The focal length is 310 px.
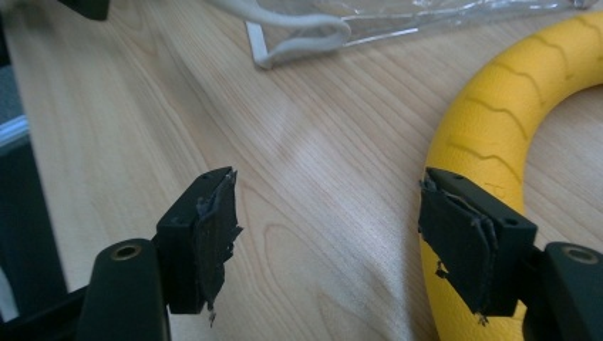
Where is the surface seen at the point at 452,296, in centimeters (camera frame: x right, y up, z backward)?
(4.6, -3.8, -9.2)

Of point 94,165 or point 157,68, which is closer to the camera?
point 94,165

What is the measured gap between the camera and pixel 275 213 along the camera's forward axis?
0.163 meters

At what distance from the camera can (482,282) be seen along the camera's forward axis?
0.229 feet

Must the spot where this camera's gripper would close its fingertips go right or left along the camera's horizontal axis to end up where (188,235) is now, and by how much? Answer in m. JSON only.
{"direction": "left", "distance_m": 0.033}

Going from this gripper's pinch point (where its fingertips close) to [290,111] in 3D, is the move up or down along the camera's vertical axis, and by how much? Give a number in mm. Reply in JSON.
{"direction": "up", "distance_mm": 44}

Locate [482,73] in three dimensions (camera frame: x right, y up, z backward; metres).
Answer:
(0.091, 0.049, -0.154)

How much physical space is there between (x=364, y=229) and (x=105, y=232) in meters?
0.137

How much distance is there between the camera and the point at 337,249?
0.151 meters

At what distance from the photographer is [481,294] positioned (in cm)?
7.1

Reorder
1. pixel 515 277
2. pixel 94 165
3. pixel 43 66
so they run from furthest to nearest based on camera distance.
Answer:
pixel 43 66, pixel 94 165, pixel 515 277

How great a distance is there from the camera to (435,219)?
0.291 feet

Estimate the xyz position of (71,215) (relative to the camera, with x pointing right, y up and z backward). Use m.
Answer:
(-0.128, -0.025, -0.172)

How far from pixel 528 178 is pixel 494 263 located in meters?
0.123

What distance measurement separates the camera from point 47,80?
0.760 feet

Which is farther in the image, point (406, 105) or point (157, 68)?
point (157, 68)

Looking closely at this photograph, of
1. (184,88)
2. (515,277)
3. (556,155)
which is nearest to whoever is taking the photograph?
(515,277)

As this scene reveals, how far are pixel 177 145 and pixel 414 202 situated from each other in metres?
0.143

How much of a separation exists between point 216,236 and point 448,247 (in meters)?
0.062

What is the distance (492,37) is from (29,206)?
0.337 meters

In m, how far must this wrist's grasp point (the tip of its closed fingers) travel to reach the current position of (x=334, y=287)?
0.057

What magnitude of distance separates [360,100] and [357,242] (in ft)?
0.304

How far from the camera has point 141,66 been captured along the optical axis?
23.1 centimetres

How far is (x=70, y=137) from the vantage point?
20.1 centimetres

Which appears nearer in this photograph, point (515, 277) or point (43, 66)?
point (515, 277)

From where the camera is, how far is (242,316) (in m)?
0.139

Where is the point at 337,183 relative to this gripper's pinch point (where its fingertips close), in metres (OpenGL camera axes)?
(0.011, -0.001, -0.057)
